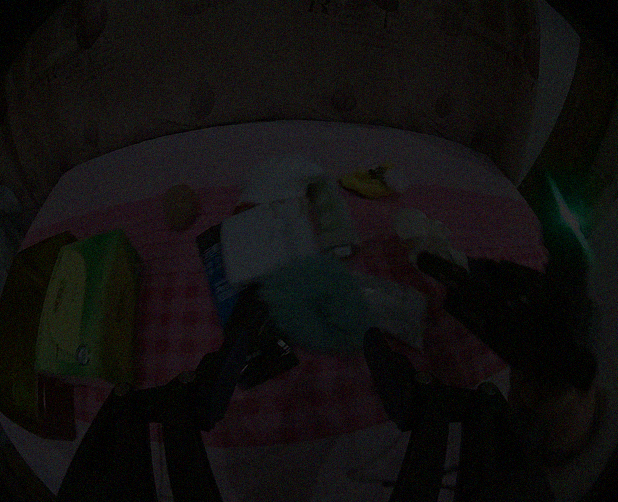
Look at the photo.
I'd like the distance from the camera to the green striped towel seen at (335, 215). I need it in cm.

~20.8cm

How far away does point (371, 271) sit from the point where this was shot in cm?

~23.0cm

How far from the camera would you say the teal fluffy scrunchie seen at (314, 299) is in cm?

~15.6cm

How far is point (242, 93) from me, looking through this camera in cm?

~34.4cm

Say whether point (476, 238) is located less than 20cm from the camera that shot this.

no

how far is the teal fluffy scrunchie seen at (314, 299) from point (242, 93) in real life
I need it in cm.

~40.8cm

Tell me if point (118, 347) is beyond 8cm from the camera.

yes

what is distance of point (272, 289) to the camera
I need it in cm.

~15.9cm

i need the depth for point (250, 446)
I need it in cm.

~13.4cm

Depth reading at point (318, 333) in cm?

~16.4cm

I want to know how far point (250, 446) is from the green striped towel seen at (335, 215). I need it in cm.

~20.5cm

